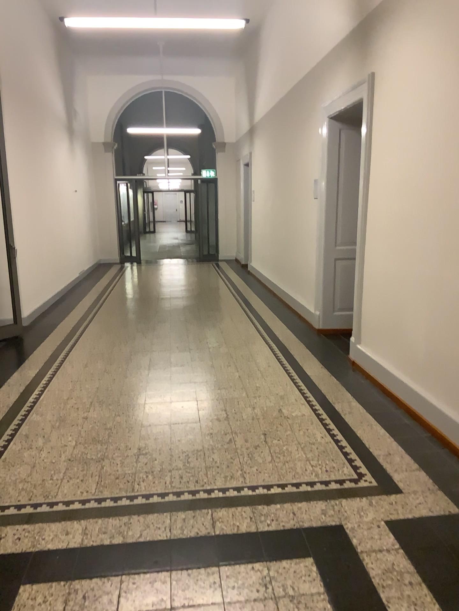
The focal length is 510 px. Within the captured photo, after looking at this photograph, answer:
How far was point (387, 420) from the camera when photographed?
343 cm

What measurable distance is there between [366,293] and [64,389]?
2.66m

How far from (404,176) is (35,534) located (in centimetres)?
319

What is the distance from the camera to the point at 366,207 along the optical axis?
439 centimetres

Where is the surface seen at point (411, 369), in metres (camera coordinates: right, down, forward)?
(1.30, 0.51, 3.61)

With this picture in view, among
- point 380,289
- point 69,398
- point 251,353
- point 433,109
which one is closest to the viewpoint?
point 433,109

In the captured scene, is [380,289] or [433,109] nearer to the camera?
[433,109]

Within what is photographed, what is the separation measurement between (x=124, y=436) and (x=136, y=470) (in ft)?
1.47

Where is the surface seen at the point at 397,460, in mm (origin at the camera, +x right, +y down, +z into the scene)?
(969, 933, 2918)

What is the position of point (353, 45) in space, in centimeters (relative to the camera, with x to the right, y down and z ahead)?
(114, -231, 461)

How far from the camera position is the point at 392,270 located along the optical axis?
12.8 feet

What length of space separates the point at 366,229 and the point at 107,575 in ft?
11.0

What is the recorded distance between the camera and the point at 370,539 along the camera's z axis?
2260 millimetres

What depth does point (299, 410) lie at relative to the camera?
364cm

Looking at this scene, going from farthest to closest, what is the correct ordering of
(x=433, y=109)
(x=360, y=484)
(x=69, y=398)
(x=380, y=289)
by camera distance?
(x=380, y=289), (x=69, y=398), (x=433, y=109), (x=360, y=484)

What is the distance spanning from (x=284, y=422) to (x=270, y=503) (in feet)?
3.13

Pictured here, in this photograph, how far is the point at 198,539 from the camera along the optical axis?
7.47 feet

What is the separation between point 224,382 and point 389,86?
2658 millimetres

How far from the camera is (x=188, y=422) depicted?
347 centimetres

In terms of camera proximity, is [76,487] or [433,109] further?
[433,109]

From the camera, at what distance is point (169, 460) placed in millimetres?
2963

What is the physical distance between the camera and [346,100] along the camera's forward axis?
4.84 meters

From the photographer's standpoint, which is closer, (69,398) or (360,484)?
(360,484)
